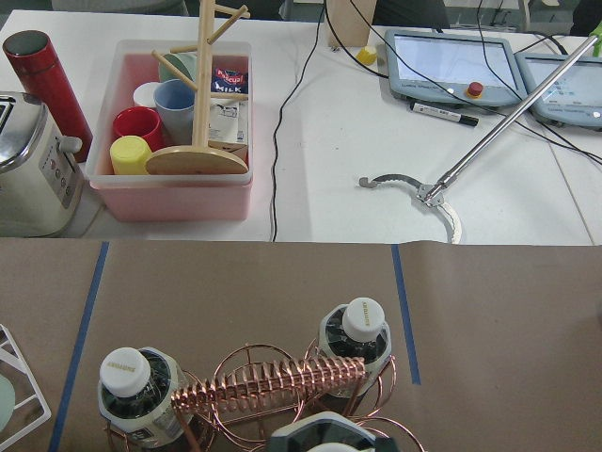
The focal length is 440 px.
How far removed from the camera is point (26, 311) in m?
0.533

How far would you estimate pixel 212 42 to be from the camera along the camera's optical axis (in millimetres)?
724

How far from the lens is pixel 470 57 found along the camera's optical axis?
1001mm

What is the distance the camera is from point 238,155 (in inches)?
27.32

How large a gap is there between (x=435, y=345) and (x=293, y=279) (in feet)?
0.653

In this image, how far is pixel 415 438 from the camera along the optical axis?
0.486 meters

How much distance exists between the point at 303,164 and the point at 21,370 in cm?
54.4

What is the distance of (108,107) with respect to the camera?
2.325 ft

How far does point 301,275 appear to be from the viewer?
23.07 inches

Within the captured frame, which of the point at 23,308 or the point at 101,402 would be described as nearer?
the point at 101,402

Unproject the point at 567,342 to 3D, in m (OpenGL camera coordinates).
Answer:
(0.343, -0.146, -0.562)

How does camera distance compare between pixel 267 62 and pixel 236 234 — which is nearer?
pixel 236 234

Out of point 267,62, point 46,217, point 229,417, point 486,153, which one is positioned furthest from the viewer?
point 267,62

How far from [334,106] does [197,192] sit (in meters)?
0.401

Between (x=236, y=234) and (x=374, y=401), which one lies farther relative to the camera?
(x=236, y=234)

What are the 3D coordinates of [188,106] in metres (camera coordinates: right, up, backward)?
(-0.189, 0.204, -0.733)

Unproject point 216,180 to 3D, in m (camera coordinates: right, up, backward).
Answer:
(-0.124, 0.070, -0.640)

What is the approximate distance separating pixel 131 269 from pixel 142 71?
0.424 m

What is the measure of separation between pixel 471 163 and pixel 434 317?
1.365 feet

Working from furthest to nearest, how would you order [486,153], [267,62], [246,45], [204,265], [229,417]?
[267,62], [486,153], [246,45], [204,265], [229,417]

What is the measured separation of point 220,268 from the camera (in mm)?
583

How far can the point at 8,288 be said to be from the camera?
1.793 feet

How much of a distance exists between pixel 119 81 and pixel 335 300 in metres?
0.531
